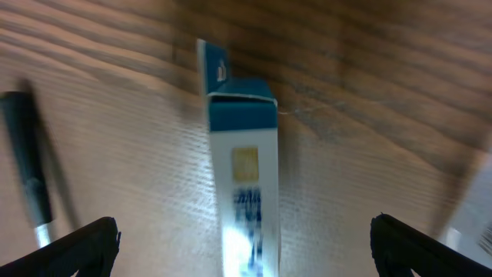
Measured from the fingertips, the box at (240,99) is 52 millimetres away.
